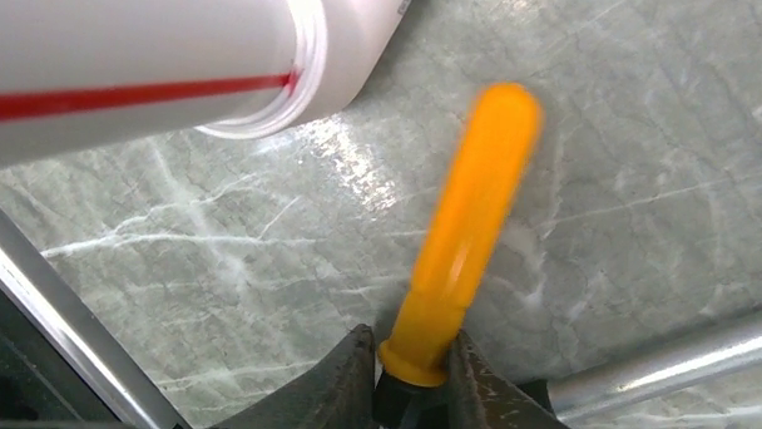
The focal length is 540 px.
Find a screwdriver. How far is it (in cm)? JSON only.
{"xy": [500, 136], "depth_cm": 11.8}
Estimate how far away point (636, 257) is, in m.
0.138
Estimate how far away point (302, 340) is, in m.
0.160
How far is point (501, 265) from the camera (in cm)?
14.4
